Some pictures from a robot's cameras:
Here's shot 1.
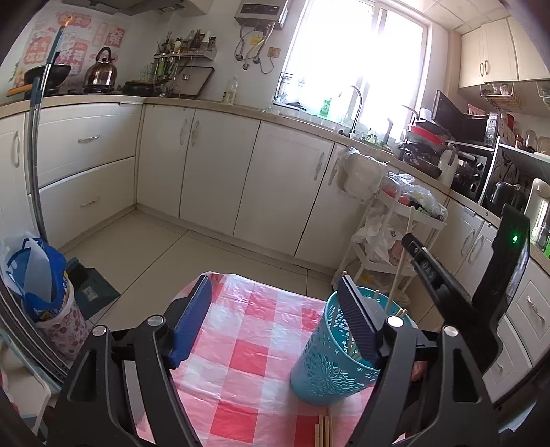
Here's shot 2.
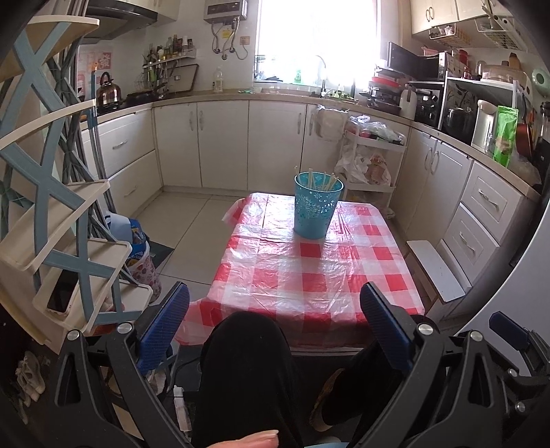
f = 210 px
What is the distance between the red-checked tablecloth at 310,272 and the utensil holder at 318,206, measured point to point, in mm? About 168 millimeters
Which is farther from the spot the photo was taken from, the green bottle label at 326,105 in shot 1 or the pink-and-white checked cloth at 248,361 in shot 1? The green bottle label
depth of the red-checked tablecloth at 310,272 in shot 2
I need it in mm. About 497 millimeters
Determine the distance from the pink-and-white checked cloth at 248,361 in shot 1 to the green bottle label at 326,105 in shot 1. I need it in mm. About 1590 millimeters
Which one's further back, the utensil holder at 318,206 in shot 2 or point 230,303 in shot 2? The utensil holder at 318,206 in shot 2
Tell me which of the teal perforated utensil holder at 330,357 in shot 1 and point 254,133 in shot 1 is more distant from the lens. Point 254,133 in shot 1
